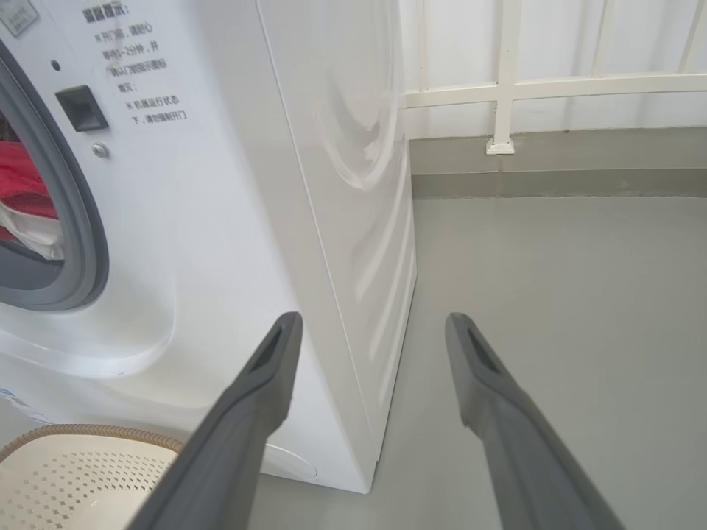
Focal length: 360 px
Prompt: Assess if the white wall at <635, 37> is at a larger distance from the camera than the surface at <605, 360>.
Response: yes

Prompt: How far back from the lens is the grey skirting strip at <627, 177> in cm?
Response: ~78.1 cm

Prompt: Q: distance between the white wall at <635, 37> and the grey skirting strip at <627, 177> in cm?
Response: ~31.1 cm

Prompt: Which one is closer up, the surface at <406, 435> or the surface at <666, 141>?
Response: the surface at <406, 435>

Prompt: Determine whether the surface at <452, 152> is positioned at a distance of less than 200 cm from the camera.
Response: yes

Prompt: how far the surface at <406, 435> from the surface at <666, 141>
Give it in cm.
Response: ~94.4 cm

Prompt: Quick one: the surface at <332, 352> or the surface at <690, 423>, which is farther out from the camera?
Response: the surface at <690, 423>

